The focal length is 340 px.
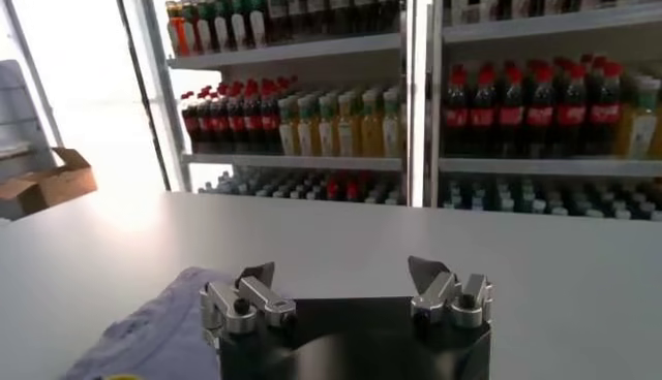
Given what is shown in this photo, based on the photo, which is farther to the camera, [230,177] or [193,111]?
[230,177]

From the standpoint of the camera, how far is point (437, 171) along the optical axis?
1009mm

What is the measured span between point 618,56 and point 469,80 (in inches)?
20.97

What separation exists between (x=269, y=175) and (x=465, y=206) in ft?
2.613

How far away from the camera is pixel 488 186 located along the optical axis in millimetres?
1147

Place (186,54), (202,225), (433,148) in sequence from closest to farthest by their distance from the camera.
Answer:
(202,225)
(433,148)
(186,54)

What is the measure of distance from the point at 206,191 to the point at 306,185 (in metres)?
0.449

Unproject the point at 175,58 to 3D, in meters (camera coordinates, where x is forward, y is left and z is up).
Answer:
(1.258, 0.587, 0.501)

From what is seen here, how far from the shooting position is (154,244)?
0.528m

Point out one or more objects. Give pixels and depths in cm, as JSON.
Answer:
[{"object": "shirt", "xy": [155, 333], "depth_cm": 34.1}]

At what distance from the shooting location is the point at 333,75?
1.382m

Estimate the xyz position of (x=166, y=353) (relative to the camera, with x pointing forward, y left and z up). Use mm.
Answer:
(314, 156, -147)

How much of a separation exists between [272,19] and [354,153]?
0.504 m

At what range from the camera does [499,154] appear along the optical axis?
973 millimetres

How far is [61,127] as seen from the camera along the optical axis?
256.2cm

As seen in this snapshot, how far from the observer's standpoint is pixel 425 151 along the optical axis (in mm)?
937

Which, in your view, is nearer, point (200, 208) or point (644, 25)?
point (200, 208)

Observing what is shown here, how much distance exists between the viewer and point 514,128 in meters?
0.928
